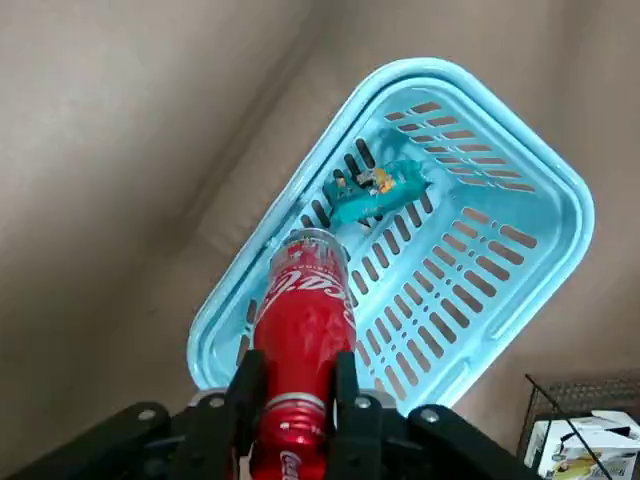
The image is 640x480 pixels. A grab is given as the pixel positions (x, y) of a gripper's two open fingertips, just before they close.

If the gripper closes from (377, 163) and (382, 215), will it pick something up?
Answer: No

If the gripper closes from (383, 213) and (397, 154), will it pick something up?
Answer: No

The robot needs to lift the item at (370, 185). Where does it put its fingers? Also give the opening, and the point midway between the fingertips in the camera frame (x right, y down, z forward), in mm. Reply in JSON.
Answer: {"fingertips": [[367, 154], [392, 221]], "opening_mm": 84, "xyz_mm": [68, -64, 444]}

